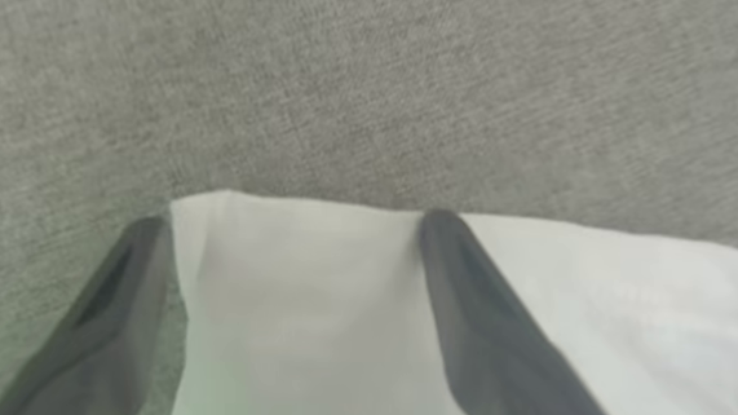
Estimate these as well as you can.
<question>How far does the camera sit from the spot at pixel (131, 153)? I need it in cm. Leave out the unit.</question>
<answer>13.3</answer>
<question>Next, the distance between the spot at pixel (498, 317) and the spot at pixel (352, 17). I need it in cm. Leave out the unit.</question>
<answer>8.8</answer>
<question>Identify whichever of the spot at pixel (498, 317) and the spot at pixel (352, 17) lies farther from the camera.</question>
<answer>spot at pixel (352, 17)</answer>
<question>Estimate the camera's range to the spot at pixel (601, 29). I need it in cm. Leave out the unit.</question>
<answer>15.7</answer>
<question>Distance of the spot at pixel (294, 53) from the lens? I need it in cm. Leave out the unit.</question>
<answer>14.3</answer>
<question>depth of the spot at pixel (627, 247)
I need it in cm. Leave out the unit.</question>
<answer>14.5</answer>
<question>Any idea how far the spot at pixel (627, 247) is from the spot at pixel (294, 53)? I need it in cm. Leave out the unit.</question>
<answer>8.7</answer>
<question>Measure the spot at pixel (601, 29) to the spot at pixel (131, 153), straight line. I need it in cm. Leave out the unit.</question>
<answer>11.5</answer>
